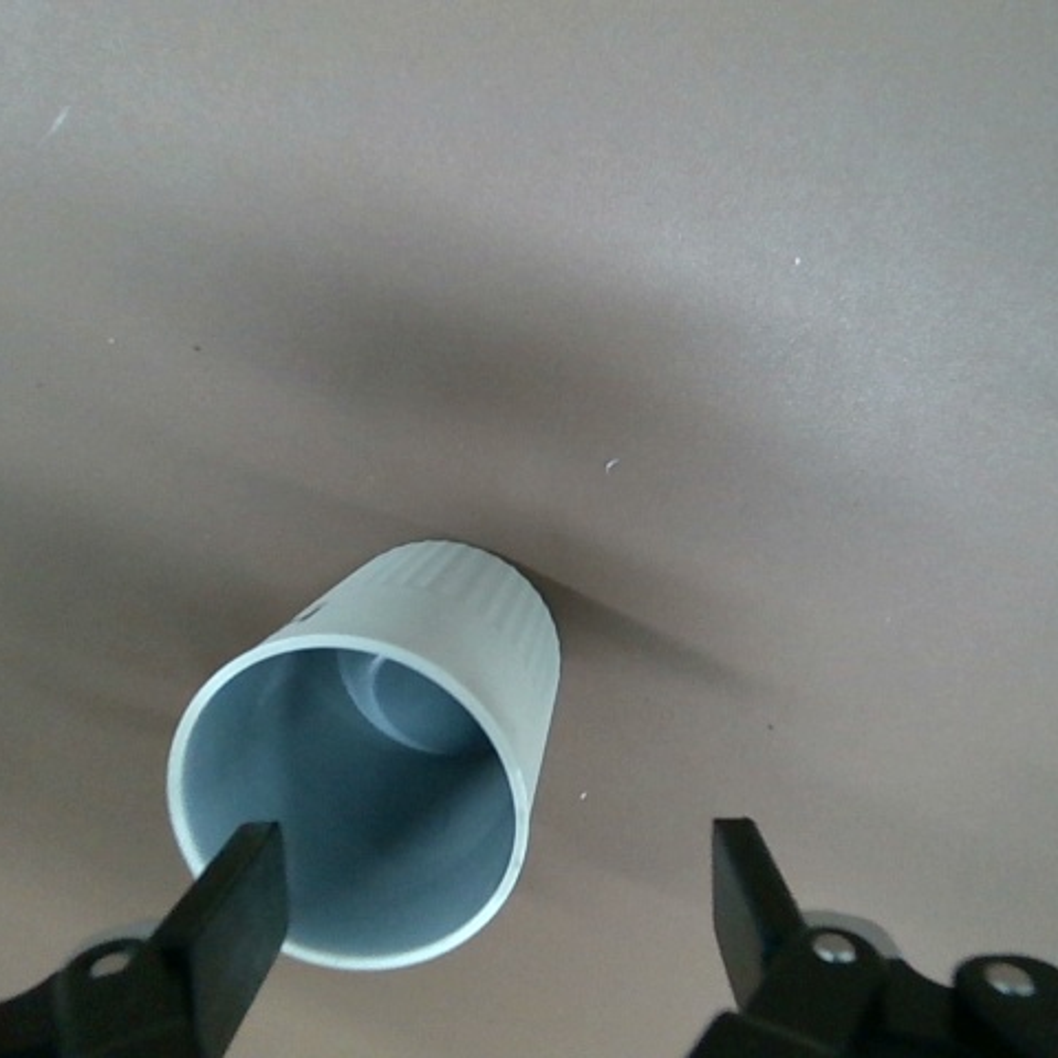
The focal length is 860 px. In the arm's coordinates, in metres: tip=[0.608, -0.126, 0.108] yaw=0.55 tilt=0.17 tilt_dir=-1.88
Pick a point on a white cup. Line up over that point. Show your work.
White cup: pixel (382, 728)
Spot straight below the gripper: (530, 746)
Error right in the image ≈ -0.063 m
Error up in the image ≈ -0.033 m (as if seen from straight overhead; perspective puts the point's pixel above the landing spot)
Image right, in the arm's axes = (cos(yaw), sin(yaw)) = (cos(0.55), sin(0.55)) = (0.853, 0.523)
Image up, in the arm's axes = (-sin(yaw), cos(yaw)) = (-0.523, 0.853)
Move = error right × image right + error up × image up = -0.063 × (0.853, 0.523) + (-0.033) × (-0.523, 0.853) = (-0.036, -0.061) m
New position = tip + move = (0.608, -0.126) + (-0.036, -0.061) = (0.572, -0.187) m
Distance to move = √((-0.036)² + (-0.061)²) = 0.071 m
Lined up to begin with (within 0.02 m)? 0.071 ≥ 0.02, so no
